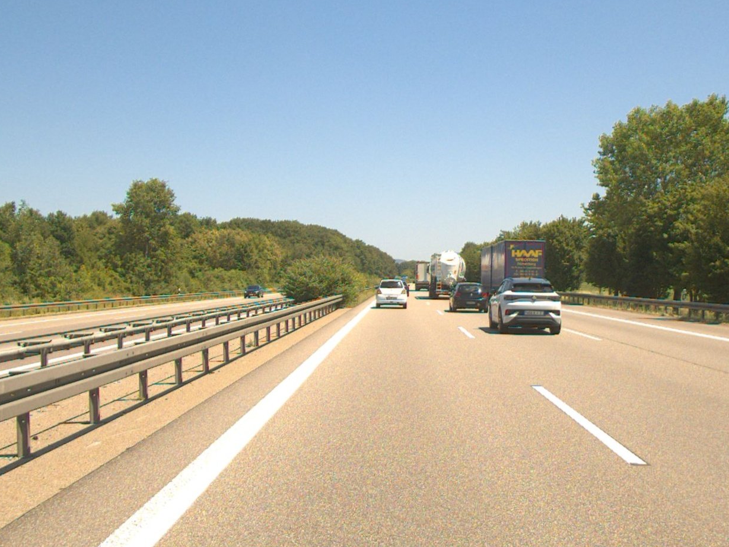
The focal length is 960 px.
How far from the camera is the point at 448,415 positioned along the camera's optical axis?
35.7 ft

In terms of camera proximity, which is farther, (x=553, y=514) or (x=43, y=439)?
(x=43, y=439)

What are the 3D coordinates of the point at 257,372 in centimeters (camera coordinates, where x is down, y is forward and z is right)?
(154, 1576, -175)

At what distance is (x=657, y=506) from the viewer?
646 cm

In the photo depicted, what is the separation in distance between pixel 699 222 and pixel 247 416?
152 ft

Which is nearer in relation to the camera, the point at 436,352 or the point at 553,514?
the point at 553,514

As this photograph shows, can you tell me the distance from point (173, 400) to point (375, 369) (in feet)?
16.1

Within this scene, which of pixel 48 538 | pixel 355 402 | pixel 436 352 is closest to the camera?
pixel 48 538

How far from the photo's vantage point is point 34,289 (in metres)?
69.7

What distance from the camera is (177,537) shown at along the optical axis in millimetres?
5856

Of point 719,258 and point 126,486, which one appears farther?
point 719,258

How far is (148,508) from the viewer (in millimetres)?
6443

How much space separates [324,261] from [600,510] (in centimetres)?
4532

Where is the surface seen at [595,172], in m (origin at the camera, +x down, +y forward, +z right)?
(-6.91, 68.27, 16.65)

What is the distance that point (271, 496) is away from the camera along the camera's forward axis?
265 inches

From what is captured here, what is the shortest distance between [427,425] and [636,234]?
60.7 meters

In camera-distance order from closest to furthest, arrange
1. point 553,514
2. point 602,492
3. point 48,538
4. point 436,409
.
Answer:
point 48,538
point 553,514
point 602,492
point 436,409

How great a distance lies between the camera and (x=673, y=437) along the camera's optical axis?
9.33 metres

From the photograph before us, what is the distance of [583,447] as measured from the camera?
344 inches

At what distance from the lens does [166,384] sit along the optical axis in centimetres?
1453

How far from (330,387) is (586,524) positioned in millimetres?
7910

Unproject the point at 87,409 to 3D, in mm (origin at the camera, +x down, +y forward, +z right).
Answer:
(1576, 11840, -3354)

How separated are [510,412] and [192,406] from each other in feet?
12.5
